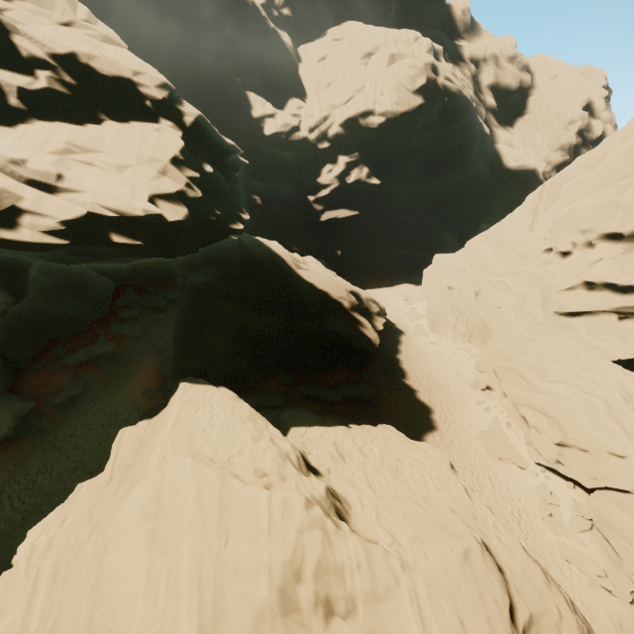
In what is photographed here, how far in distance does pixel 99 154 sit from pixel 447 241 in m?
61.8

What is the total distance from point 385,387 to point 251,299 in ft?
43.4

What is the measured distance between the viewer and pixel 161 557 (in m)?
6.80

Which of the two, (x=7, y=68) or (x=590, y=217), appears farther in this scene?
(x=590, y=217)

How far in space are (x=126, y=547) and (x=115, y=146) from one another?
47.6 feet

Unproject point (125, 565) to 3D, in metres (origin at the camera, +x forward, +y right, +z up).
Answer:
(6.58, -3.98, -5.15)

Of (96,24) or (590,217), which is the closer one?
(96,24)

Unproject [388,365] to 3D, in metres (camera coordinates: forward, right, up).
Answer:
(29.38, 6.66, -4.45)

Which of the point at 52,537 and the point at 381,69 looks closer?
the point at 52,537

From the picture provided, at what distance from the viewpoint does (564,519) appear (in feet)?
58.0

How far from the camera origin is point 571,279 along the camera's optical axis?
2709cm

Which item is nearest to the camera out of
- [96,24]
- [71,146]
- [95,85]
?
[71,146]

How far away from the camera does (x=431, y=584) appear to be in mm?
8367

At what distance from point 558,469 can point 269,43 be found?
69752 millimetres

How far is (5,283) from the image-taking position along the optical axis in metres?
16.7

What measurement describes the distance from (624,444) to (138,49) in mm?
71209

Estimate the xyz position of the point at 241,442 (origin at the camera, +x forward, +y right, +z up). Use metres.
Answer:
(10.20, -2.44, -4.03)

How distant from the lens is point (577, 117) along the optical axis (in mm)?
75125

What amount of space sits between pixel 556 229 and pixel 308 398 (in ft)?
85.5

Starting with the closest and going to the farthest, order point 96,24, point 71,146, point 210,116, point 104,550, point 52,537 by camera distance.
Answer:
point 104,550
point 52,537
point 71,146
point 96,24
point 210,116

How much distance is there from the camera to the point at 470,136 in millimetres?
60219

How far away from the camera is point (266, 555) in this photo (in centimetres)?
722

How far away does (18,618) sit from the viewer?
25.4 feet
